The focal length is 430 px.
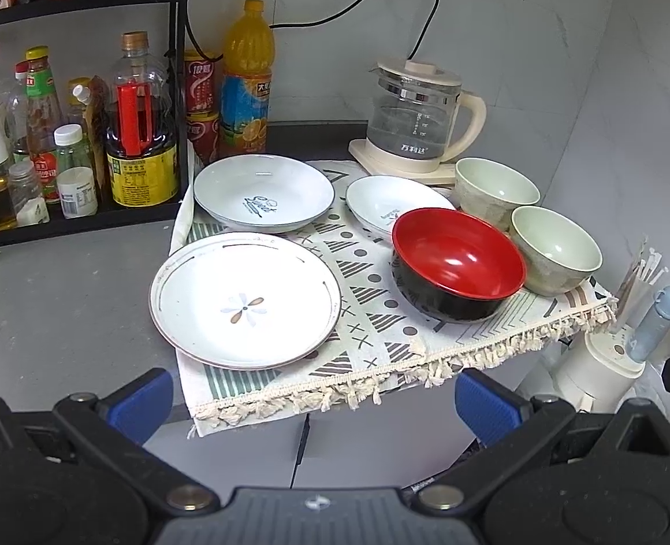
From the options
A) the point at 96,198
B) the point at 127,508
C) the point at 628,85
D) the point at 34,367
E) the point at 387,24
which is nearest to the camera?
the point at 127,508

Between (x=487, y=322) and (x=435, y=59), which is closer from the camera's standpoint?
(x=487, y=322)

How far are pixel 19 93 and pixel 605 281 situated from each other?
4.926 feet

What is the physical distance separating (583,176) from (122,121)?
1267 mm

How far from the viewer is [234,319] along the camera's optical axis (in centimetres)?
44.8

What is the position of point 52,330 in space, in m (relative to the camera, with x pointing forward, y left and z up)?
(0.399, 0.313, -0.066)

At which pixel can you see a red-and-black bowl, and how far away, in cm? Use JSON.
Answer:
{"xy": [456, 268], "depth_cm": 54.8}

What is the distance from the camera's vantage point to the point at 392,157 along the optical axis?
0.724m

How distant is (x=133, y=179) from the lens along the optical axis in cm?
51.6

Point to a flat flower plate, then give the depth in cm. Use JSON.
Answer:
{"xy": [245, 301], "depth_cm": 46.9}

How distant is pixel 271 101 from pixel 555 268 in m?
0.567

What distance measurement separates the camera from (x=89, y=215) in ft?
1.710

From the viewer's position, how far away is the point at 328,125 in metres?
0.814

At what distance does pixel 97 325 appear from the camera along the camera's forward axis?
0.418m

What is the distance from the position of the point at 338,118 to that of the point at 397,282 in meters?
0.464

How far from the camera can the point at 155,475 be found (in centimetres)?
6.4

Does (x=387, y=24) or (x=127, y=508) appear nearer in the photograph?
(x=127, y=508)

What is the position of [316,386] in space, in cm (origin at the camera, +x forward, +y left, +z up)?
(41.3, 1.8, -11.2)

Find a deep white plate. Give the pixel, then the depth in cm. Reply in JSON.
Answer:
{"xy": [264, 193], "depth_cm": 65.1}

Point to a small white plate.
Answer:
[393, 207]

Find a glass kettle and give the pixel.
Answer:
[416,121]

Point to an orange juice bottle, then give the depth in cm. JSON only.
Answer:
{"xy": [248, 80], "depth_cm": 61.3}

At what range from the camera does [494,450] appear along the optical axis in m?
0.074
